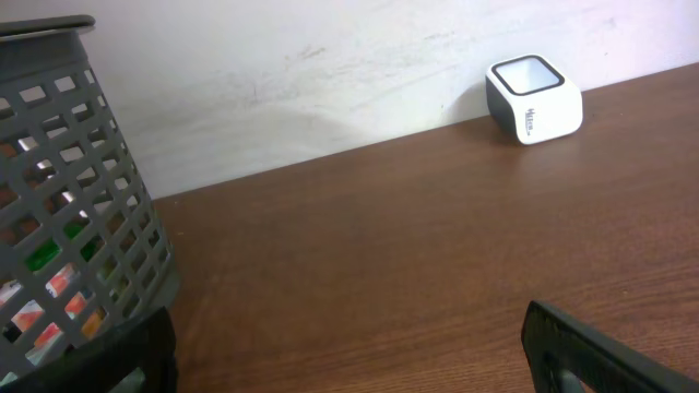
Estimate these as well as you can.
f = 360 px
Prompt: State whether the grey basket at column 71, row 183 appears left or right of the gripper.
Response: Left

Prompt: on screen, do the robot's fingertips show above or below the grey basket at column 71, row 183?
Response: Below

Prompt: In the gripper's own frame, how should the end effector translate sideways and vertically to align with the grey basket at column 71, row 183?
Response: 8.6in left, then 1.6in down

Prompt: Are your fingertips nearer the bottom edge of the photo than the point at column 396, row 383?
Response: No

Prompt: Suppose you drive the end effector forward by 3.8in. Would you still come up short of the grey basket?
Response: Yes

